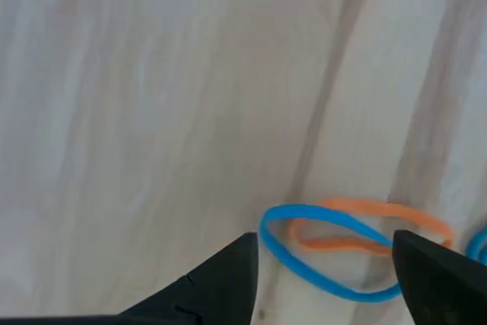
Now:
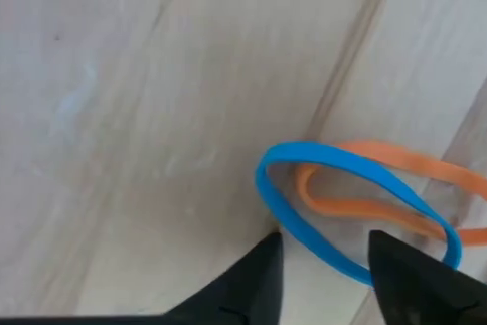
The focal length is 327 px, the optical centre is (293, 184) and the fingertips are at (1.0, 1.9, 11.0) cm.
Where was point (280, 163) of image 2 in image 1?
[275, 221]
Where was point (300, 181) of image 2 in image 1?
[291, 231]
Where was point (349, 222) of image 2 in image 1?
[330, 256]
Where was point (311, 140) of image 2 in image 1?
[293, 201]
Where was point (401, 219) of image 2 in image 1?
[366, 248]
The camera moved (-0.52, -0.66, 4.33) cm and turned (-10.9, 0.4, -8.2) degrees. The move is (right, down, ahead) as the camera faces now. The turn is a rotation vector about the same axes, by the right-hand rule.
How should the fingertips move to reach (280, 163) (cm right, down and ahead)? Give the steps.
In image 1: (275, 221)
Lens distortion: small
Without the rotation = (275, 221) rotated by (10.9, -0.4, 8.2) degrees = (272, 156)
Disparity in x = 272 - 280 = -8 px, too small to triangulate
Estimated depth ≈ 9.0 cm
Right of the camera = (x - centre x) * depth / focal length = (280 - 293) * 9.0 / 327 = -0.4 cm
Down from the camera = (y - centre y) * depth / focal length = (163 - 184) * 9.0 / 327 = -0.6 cm
Offset = (right, down, depth) - fingertips = (-0.4, -0.6, 9.0) - (1.0, 1.9, 11.0) = (-1.4, -2.5, -2.0) cm
Between the fingers? no
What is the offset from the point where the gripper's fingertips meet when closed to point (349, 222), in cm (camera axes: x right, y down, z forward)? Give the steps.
In image 1: (330, 256)
Lens distortion: small
Without the rotation = (330, 256) rotated by (10.9, -0.4, 8.2) degrees = (321, 197)
Disparity in x = 321 - 349 = -28 px
Pixels from centre = 321 - 293 = 28 px
Depth = (focal length * move right - pixels from centre * move ahead) / disparity = (327 * (-0.52) - 28 * 4.33) / (-28) = (-170.04 - 121.24) / (-28) = -291.28 / (-28) = 10.4 cm
Right of the camera = (x - centre x) * depth / focal length = (349 - 293) * 10.4 / 327 = 1.8 cm
Down from the camera = (y - centre y) * depth / focal length = (222 - 184) * 10.4 / 327 = 1.2 cm
Offset = (right, down, depth) - fingertips = (1.8, 1.2, 10.4) - (1.0, 1.9, 11.0) = (0.8, -0.7, -0.6) cm
Between the fingers? yes
